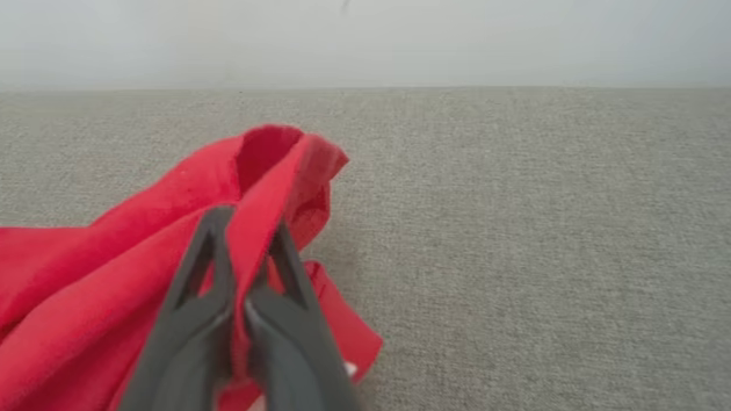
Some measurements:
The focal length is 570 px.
Comparing pixel (193, 102) and pixel (663, 361), the more distant object is pixel (193, 102).
The camera sees pixel (556, 44) at a depth of 49 cm.
The Euclidean distance from pixel (638, 178) to pixel (494, 95) measures 11 cm.
Pixel (638, 178) is more remote from the camera than pixel (378, 369) by 8 cm.
